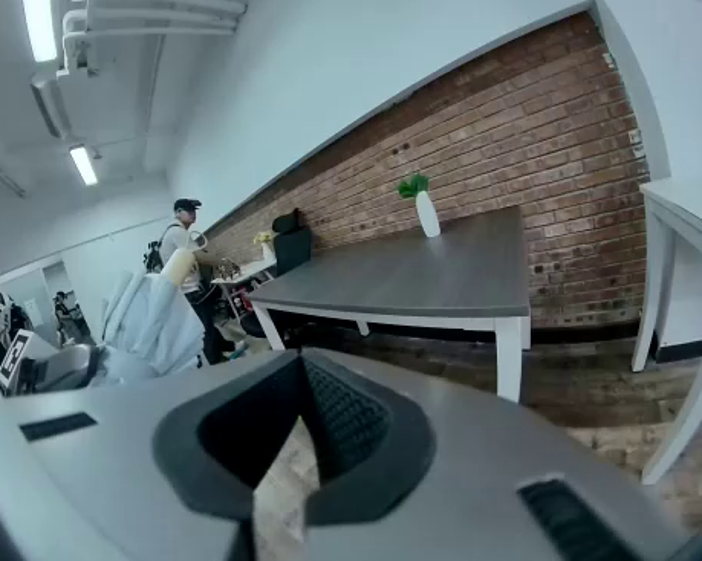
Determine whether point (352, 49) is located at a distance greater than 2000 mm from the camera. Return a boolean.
false
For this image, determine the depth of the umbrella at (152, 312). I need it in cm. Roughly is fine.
It's roughly 16 cm from the lens.
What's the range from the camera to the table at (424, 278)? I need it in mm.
Approximately 667 mm.
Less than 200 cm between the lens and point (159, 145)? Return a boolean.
false
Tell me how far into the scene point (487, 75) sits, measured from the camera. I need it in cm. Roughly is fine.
Maybe 72 cm.
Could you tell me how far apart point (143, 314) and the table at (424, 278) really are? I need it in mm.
Just about 643 mm.
